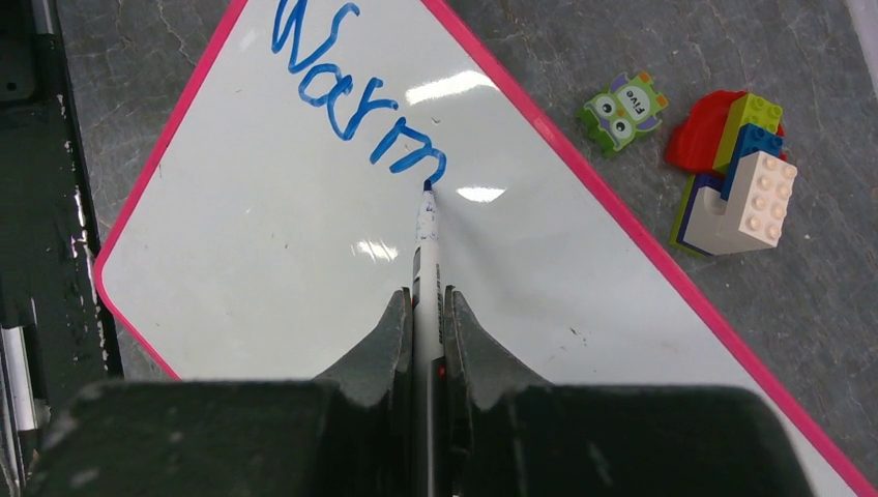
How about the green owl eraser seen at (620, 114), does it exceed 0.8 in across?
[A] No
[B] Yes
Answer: B
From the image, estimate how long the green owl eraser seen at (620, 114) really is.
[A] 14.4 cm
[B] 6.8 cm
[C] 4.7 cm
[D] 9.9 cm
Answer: B
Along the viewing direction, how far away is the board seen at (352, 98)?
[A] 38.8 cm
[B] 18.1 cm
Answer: B
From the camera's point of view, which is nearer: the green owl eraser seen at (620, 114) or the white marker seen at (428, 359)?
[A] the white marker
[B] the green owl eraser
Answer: A
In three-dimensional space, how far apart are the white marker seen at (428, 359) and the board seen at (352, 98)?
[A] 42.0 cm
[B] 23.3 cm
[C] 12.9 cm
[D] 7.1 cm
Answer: C
